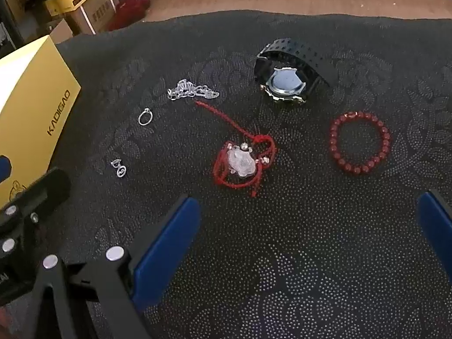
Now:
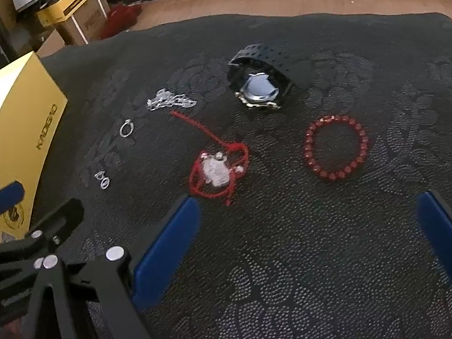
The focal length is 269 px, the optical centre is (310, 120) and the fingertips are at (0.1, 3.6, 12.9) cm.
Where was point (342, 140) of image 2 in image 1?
[365, 136]
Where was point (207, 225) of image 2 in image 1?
[232, 216]
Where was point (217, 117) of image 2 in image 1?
[240, 109]
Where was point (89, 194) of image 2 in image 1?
[104, 183]
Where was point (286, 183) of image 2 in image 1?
[312, 176]
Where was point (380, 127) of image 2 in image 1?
[401, 125]
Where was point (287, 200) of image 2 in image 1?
[313, 192]
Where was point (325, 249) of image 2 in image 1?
[350, 240]
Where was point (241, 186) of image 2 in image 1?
[267, 177]
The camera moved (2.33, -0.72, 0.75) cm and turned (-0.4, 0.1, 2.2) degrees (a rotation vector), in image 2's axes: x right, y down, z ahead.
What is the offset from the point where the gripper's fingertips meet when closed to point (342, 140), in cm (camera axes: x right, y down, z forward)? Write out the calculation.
In image 1: (365, 136)
Lens distortion: small
With the camera's turn undone = (365, 136) rotated by (0.4, -0.1, -2.2) degrees = (365, 132)
Disparity in x = 365 - 342 = 23 px
Pixels from centre = 365 - 310 = 55 px
Depth = (focal length * move right - pixels from centre * move ahead) / disparity = (269 * 2.33 - 55 * 0.75) / 23 = (626.77 - 41.25) / 23 = 585.52 / 23 = 25.5 cm
Right of the camera = (x - centre x) * depth / focal length = (342 - 310) * 25.5 / 269 = 3.0 cm
Down from the camera = (y - centre y) * depth / focal length = (140 - 120) * 25.5 / 269 = 1.9 cm
From the fingertips = (right, down, depth) - fingertips = (3.0, 1.9, 25.5) - (0.1, 3.6, 12.9) = (2.9, -1.7, 12.6) cm
Between the fingers? no
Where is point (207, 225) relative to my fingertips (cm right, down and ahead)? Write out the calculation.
In image 1: (232, 216)
Lens distortion: too large to triangulate
Depth: about 20.2 cm
Right of the camera: about -8.6 cm
Down from the camera: about 8.8 cm
From the fingertips = (right, down, depth) - fingertips = (-8.6, 8.8, 20.2) - (0.1, 3.6, 12.9) = (-8.7, 5.2, 7.3) cm
Between the fingers? no
